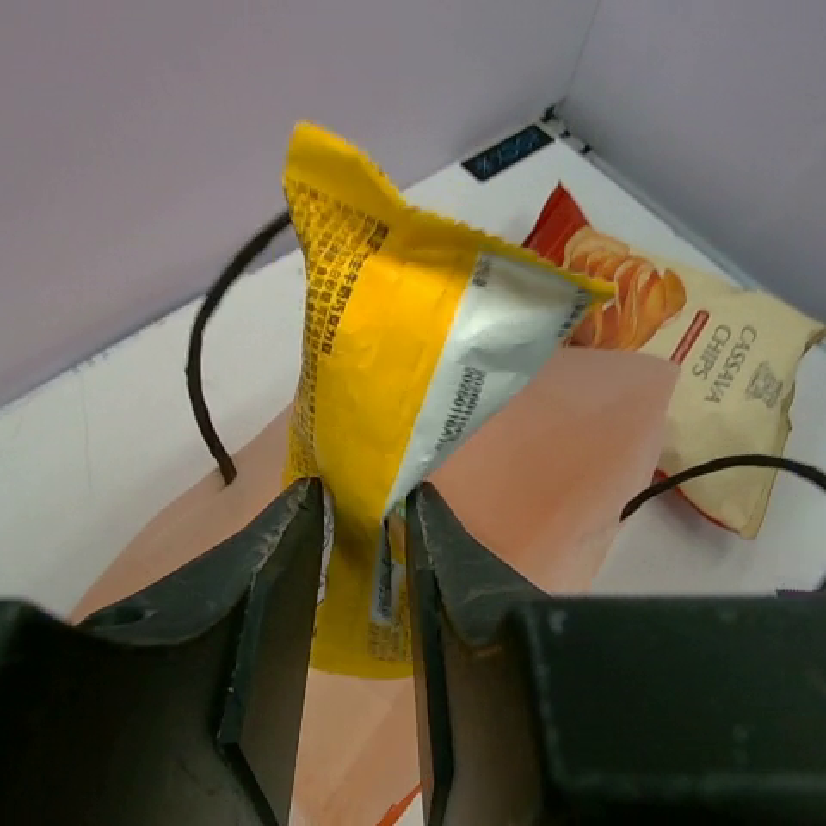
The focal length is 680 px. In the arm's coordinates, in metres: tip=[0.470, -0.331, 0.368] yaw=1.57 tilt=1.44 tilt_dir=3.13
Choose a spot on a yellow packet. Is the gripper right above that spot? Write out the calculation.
Yellow packet: at (384, 381)
Spot straight below the gripper: (362, 495)
Gap right in the picture ≈ 0.002 m
Gap up in the picture ≈ 0.005 m
Picture right, in the arm's axes = (cos(yaw), sin(yaw)) = (cos(1.57), sin(1.57)) = (0.001, 1.000)
Picture up, in the arm's axes = (-sin(yaw), cos(yaw)) = (-1.000, 0.001)
Move = gap right × picture right + gap up × picture up = 0.002 × (0.001, 1.000) + 0.005 × (-1.000, 0.001) = (-0.005, 0.002) m
New position = tip + move = (0.470, -0.331) + (-0.005, 0.002) = (0.465, -0.329) m
Distance to move = √((-0.005)² + 0.002²) = 0.005 m
Lined up (within 0.02 m)? 0.005 < 0.02, so yes
